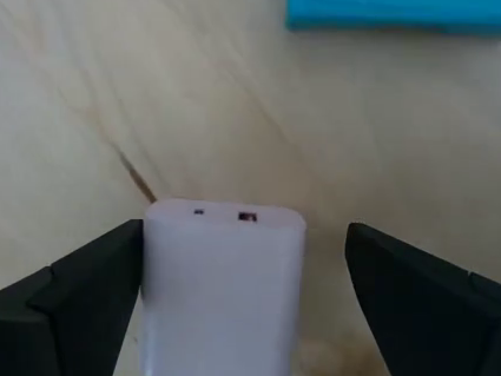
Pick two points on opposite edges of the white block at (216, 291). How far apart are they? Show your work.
Real size ≈ 4.0 cm
Opposite edges: (143, 288), (298, 295)
Size in pixels = √((298 − 143)² + (295 − 288)²) = 155 px
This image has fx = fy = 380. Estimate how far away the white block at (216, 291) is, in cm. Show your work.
Distance = focal length × real size / size in pixels = 380 × 4.0 / 155 = 9.8 cm
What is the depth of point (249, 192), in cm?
11.4
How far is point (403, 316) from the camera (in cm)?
7.9
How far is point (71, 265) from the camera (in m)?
0.075
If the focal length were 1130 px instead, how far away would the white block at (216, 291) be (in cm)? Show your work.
Distance = focal length × real size / size in pixels = 1130 × 4.0 / 155 = 29.2 cm
